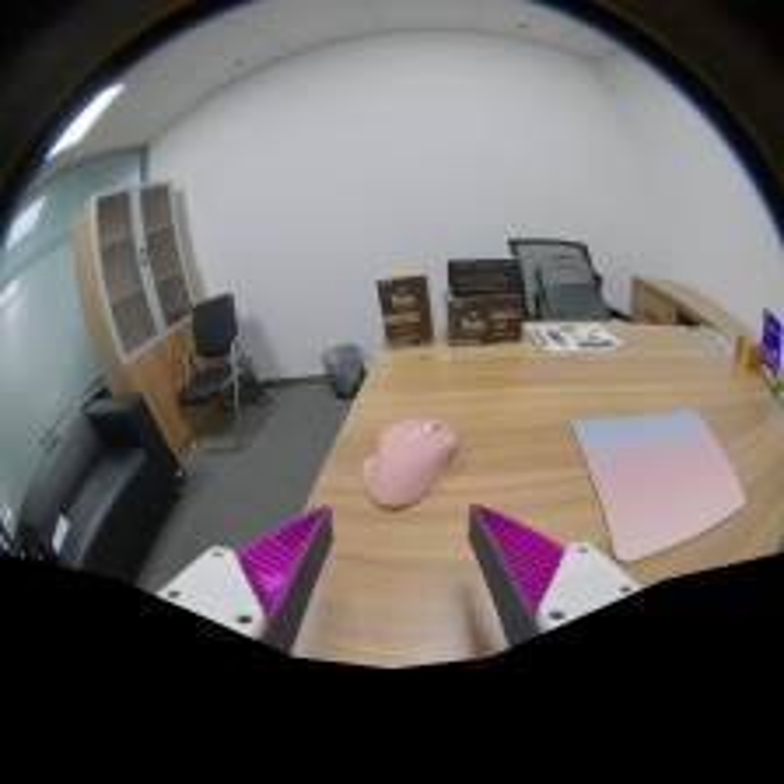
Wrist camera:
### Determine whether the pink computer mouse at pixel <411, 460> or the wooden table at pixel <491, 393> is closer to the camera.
pink computer mouse

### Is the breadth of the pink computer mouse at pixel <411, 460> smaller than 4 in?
Yes

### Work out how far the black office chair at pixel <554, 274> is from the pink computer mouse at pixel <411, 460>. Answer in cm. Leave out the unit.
119.9

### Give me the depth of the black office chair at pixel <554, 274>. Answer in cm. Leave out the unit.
111.3

